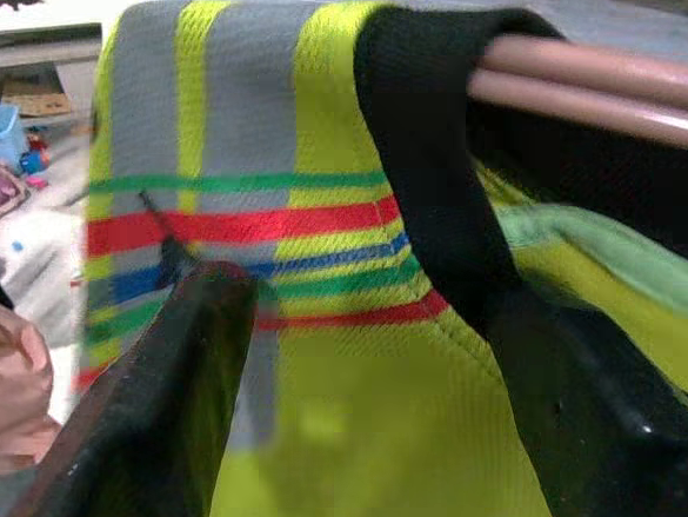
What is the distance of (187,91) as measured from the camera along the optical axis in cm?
9.5

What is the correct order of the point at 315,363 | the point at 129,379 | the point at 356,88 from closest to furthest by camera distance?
the point at 129,379 → the point at 356,88 → the point at 315,363

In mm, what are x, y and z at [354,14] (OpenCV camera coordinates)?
(2, -39, 76)

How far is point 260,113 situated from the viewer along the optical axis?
9.2cm

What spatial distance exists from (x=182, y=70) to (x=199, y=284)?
42mm

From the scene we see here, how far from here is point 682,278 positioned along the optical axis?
8.6cm

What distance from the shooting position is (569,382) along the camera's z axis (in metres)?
0.07

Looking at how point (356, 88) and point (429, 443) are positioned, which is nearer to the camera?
point (356, 88)

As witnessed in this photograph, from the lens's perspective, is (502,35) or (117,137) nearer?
(502,35)

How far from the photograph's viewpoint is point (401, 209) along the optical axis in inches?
3.63

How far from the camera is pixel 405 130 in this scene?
83 millimetres

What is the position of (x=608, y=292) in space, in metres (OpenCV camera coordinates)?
(0.051, 0.007, 0.092)

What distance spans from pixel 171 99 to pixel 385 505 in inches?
4.29

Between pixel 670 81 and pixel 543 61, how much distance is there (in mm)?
17

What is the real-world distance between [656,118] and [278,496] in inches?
4.72

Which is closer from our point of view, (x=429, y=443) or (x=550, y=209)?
(x=550, y=209)

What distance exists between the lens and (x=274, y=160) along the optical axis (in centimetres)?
9.6

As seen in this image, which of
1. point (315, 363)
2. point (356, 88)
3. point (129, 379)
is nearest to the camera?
point (129, 379)

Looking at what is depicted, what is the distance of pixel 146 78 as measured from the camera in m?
0.10

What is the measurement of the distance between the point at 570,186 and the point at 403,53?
4.0 cm

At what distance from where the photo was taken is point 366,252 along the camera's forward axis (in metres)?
0.10

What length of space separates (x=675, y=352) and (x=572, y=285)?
0.02 metres

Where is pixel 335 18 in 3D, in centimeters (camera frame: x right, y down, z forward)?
(-0.1, -3.9, 7.8)
